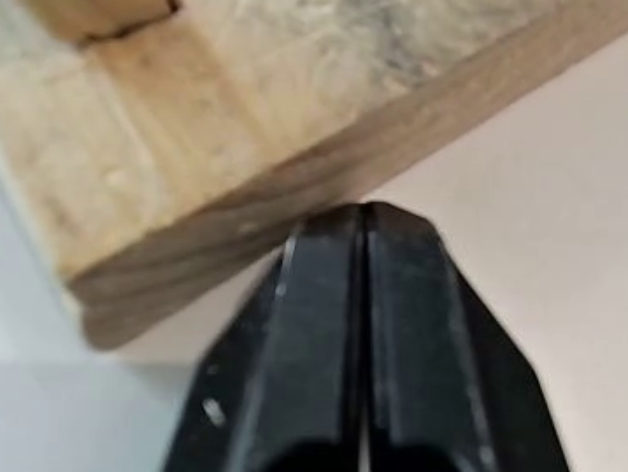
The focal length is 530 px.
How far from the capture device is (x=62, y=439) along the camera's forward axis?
2.98 inches

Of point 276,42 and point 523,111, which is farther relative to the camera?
point 523,111

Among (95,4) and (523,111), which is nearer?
(95,4)

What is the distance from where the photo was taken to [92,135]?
75 mm

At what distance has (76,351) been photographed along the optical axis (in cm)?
8.2

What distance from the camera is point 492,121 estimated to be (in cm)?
10.5

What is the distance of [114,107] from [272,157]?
24 mm

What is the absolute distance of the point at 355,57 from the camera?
81 mm

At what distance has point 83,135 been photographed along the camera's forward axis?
0.07 meters

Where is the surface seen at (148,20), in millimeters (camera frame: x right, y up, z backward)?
(-26, 34, -83)

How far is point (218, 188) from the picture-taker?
0.07 meters

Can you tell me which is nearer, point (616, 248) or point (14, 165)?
point (14, 165)

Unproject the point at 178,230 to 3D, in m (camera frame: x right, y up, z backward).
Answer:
(-0.018, 0.001, -0.072)

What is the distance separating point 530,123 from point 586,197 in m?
0.02

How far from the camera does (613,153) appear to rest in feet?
0.34

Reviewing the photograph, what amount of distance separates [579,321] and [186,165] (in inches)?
2.69

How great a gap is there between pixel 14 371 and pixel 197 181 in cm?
3.7

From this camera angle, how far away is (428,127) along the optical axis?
0.298 ft

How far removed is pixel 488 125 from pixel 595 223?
1.09 inches

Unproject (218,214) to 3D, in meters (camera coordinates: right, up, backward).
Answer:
(-0.013, 0.003, -0.074)
